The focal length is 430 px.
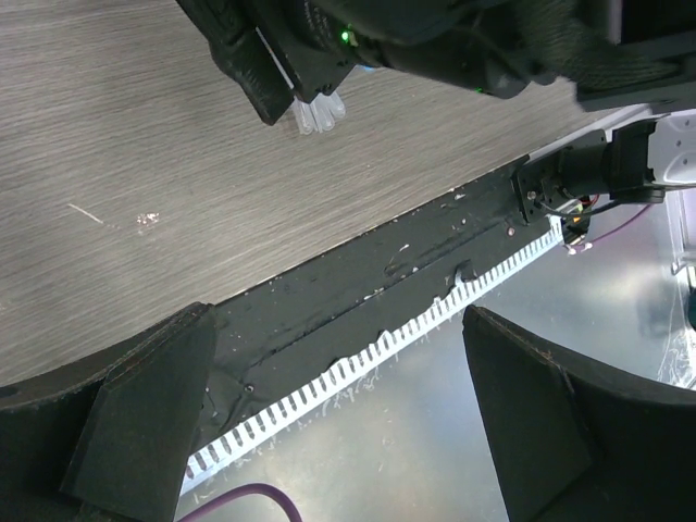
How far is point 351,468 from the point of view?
1.380ft

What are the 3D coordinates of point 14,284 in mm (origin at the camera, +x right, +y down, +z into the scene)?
(-221, 14, 278)

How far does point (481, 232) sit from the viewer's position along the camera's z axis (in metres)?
0.493

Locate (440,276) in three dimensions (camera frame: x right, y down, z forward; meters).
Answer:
(0.100, 0.015, 0.464)

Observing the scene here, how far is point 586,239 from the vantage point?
23.73 inches

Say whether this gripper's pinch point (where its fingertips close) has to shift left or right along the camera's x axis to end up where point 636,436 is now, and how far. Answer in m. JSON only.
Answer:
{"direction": "right", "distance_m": 0.047}

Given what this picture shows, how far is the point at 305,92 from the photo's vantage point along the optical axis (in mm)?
218

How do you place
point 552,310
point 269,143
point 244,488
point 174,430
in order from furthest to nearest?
point 552,310
point 269,143
point 244,488
point 174,430

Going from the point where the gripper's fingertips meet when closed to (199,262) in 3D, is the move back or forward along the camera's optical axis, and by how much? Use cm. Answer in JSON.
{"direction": "forward", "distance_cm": 18.8}

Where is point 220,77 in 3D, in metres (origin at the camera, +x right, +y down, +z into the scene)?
(-0.102, -0.147, 0.336)

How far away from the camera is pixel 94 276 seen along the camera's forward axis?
0.987 ft

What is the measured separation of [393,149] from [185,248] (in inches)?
8.63

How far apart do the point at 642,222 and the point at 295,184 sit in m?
0.600

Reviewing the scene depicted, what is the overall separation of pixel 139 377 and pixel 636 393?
0.097 m

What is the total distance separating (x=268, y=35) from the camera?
0.191 metres

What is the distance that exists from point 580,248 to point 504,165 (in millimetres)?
179

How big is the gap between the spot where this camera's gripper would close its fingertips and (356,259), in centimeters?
26.2

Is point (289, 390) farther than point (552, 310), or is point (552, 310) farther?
point (552, 310)

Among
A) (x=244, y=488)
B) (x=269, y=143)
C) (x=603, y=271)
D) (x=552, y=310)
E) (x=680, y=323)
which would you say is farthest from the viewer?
(x=680, y=323)

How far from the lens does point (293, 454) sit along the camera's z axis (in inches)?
15.26

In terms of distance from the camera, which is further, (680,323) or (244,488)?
(680,323)

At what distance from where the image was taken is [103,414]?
0.258 feet

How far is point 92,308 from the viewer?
302 millimetres

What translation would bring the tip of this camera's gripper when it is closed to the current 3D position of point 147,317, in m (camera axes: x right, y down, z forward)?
(-0.149, 0.022, 0.171)

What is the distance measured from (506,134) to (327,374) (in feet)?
1.137

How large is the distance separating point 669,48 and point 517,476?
0.377 ft

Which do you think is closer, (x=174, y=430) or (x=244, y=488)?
(x=174, y=430)
